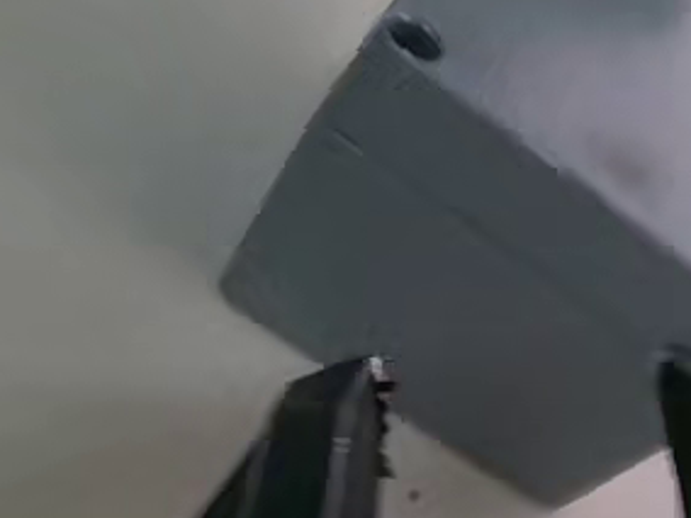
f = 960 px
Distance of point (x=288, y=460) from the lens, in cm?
7.6 cm
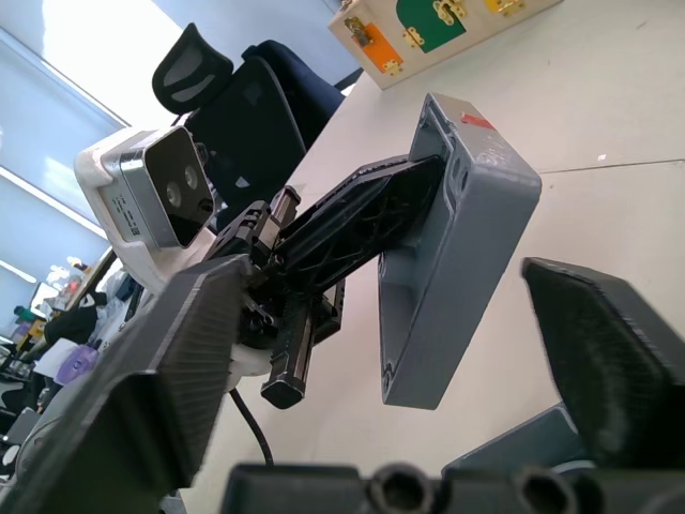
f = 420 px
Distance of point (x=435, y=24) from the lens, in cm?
55.8 cm
